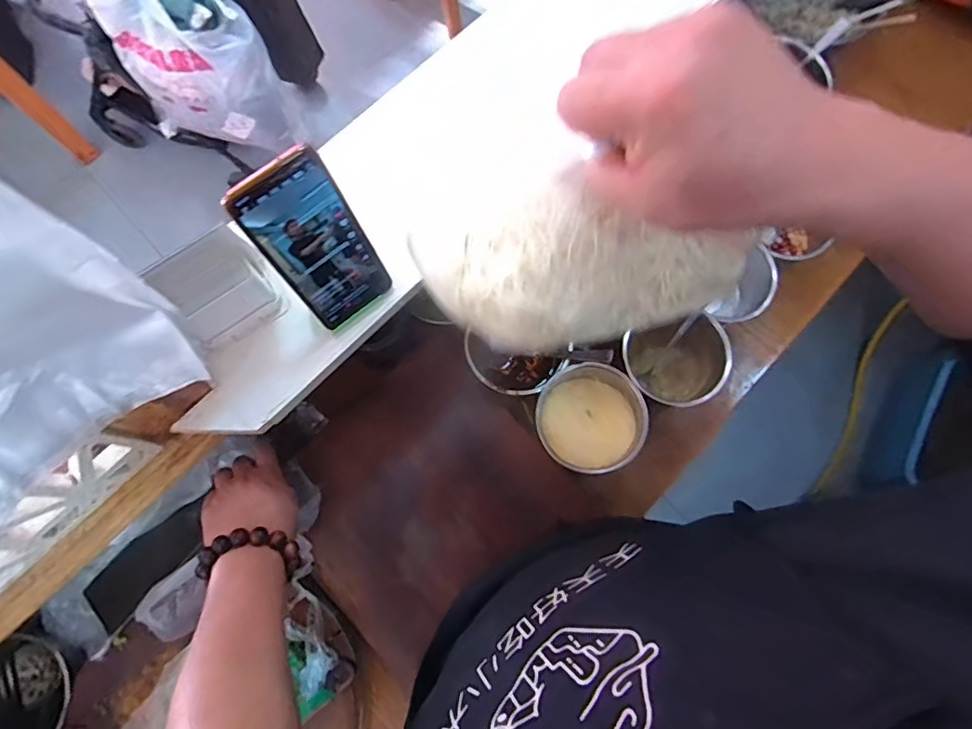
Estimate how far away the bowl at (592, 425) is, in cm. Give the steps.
Opposite edges: (534, 419), (649, 419)
Actual size across the line of sight ≈ 14.7 cm
Size in pixels = 649 − 534 = 115 px
Focal length ≈ 530 px
Depth = focal length × actual size / size in pixels = 530 × 14.7 / 115 = 67.7 cm
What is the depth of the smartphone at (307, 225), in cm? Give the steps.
Opposite edges: (263, 165), (365, 307)
Actual size across the line of sight ≈ 14.4 cm
Size in pixels = √((365 − 263)² + (307 − 165)²) = 175 px
Depth = focal length × actual size / size in pixels = 530 × 14.4 / 175 = 43.6 cm
